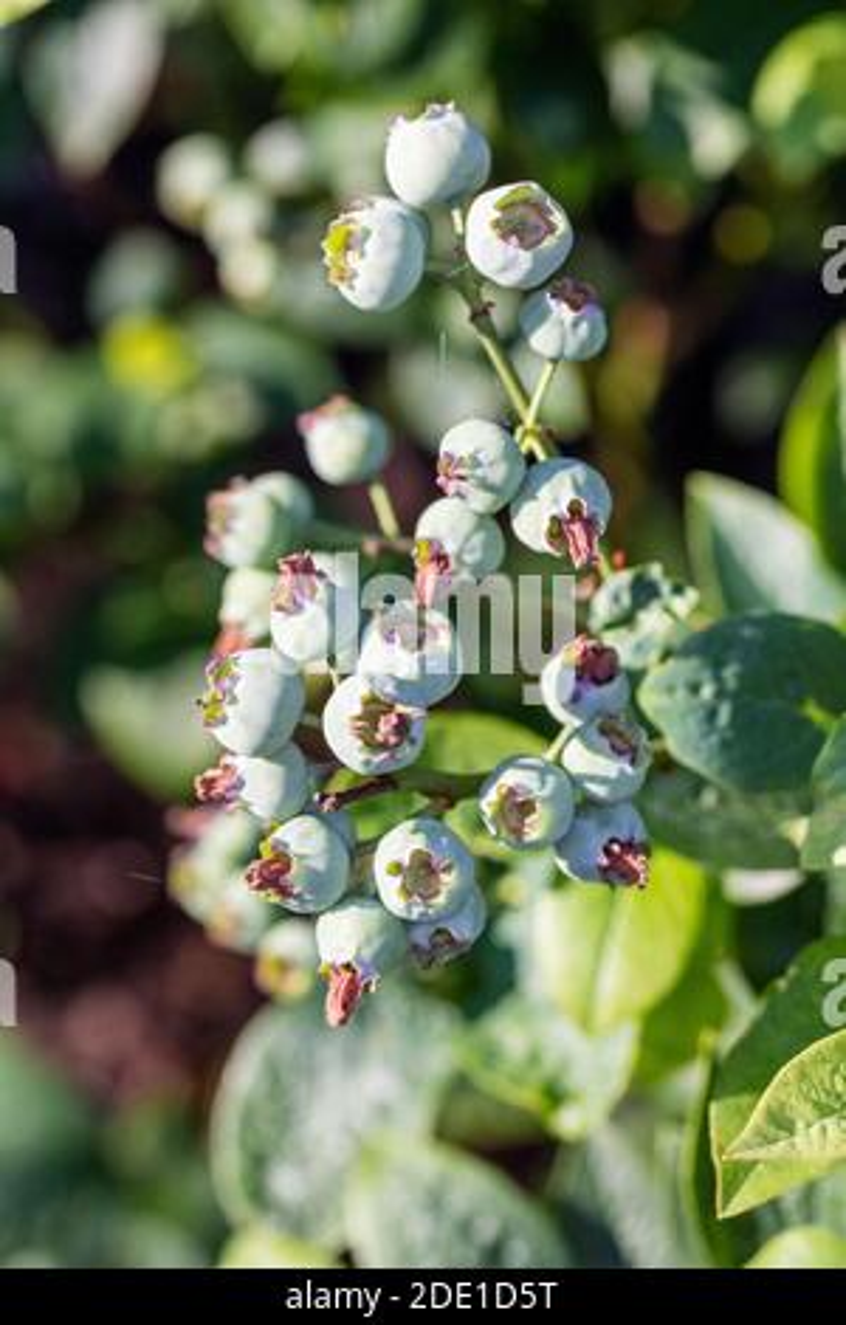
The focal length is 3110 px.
How far is the broad green leaf at pixel (322, 1106) away from the blueberry cluster at pixel (413, 630)? In centimeters, please. Roughly is fine. Leave out the unit.
14
Compute the depth of the blueberry cluster at pixel (413, 630) in camera coordinates. In centimeters, please. Roughly is fine. Leave out the unit.
31
How much depth separates the unripe blueberry at pixel (356, 954) from the surface at (432, 308)? In centimeters, please. Roughly is fine. Leave out the unit.
19
How far does the broad green leaf at pixel (322, 1106) lie from the point of view of this shot? In centimeters, please. Roughly is fine. Leave out the unit.
43
Please identify which of the surface at (458, 80) and the surface at (74, 525) is nearest the camera.
surface at (458, 80)
Find the distance between the unripe blueberry at pixel (356, 954) and the surface at (661, 531). In centimeters, please. Roughly is fine. Leave out the unit.
22
what is distance between the surface at (432, 308) and the surface at (74, 525)
In centimeters, please. Roughly is fine. Leave out the unit.
8
